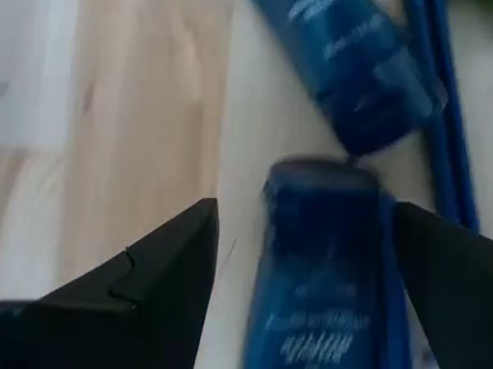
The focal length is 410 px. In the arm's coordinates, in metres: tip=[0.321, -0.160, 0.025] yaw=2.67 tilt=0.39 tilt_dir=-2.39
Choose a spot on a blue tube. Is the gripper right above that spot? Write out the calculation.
Blue tube: pixel (323, 269)
Spot straight below the gripper: (307, 217)
Gap right in the image ≈ 0.003 m
Gap up in the image ≈ -0.012 m
Image right, in the arm's axes = (cos(yaw), sin(yaw)) = (cos(2.67), sin(2.67)) = (-0.891, 0.454)
Image up, in the arm's axes = (-sin(yaw), cos(yaw)) = (-0.454, -0.891)
Move = gap right × image right + gap up × image up = 0.003 × (-0.891, 0.454) + (-0.012) × (-0.454, -0.891) = (0.003, 0.012) m
New position = tip + move = (0.321, -0.160) + (0.003, 0.012) = (0.324, -0.148) m
Distance to move = √(0.003² + 0.012²) = 0.012 m
Lined up (within 0.02 m)? 0.012 < 0.02, so yes
